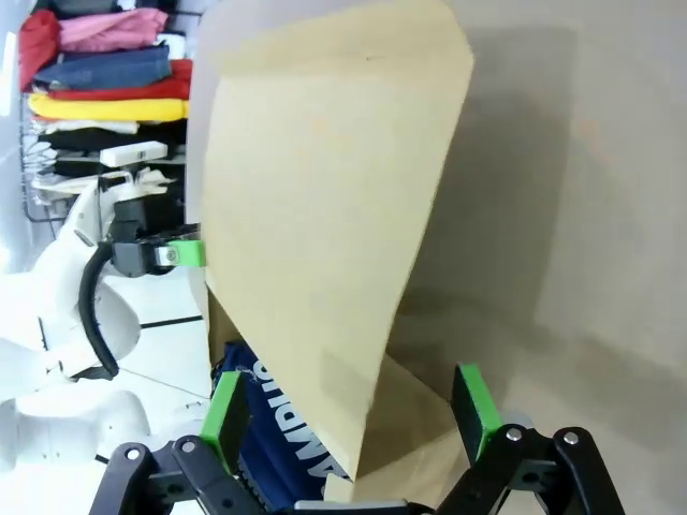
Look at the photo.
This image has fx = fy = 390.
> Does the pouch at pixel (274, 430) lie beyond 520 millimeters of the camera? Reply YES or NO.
NO
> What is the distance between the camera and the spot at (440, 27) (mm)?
110 millimeters
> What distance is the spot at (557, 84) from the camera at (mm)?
139 millimeters
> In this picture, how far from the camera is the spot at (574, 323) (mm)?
149 millimeters
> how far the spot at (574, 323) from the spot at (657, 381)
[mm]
48 millimeters
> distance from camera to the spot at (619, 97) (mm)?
116 millimeters
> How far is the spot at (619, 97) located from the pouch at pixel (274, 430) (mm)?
310 millimeters
